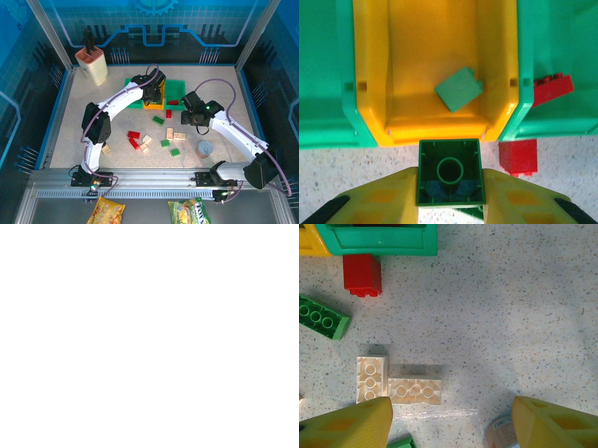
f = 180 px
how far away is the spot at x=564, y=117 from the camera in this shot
The depth is 187 millimetres.
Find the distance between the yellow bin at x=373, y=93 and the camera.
Somewhere near 139 millimetres.
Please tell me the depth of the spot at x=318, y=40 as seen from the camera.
194 millimetres or so.
